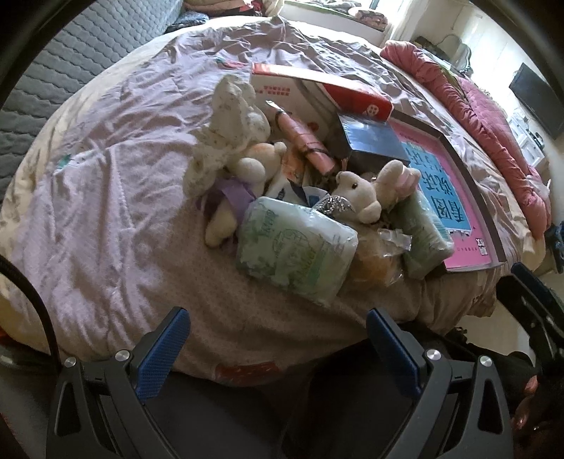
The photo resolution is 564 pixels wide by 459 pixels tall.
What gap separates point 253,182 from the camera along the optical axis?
6.16 inches

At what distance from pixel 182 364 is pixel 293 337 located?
0.091m

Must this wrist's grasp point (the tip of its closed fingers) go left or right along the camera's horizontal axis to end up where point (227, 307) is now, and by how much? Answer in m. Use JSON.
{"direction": "left", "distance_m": 0.038}

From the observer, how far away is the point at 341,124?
0.648 feet

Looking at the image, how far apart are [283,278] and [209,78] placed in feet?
1.280

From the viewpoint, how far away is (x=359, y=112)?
0.213 metres

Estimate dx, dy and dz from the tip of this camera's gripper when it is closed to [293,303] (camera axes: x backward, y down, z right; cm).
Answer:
(-3.1, 0.9, 1.1)

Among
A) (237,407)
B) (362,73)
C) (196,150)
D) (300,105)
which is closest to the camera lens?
(196,150)

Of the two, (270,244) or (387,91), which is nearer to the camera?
(270,244)

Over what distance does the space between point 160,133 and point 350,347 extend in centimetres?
33.3

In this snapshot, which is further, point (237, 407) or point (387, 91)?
point (387, 91)

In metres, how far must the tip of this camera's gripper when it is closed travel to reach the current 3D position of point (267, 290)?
0.032

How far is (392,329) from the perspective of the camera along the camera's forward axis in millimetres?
83

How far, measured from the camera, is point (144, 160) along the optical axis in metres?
0.186

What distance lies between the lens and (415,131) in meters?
0.331

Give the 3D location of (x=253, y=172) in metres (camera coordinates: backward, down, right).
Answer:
(-0.152, -0.055, -0.019)

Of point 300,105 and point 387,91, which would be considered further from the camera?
point 387,91

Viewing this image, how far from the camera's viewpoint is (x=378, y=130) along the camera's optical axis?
200mm

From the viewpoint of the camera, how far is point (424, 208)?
6.53 inches

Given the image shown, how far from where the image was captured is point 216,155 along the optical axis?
0.134 m

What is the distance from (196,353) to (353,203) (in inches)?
6.56

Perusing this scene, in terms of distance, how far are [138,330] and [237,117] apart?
166 millimetres

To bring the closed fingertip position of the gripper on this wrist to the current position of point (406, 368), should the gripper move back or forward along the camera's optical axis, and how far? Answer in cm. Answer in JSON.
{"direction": "back", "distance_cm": 6.8}

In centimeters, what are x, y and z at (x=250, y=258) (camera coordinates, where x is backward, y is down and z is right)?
(-15.0, 0.8, -2.0)

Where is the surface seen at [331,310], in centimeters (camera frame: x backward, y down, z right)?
(-16.3, 5.1, 4.1)

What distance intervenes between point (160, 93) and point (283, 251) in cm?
34.5

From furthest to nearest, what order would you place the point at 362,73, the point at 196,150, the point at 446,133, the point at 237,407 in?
the point at 362,73 → the point at 446,133 → the point at 237,407 → the point at 196,150
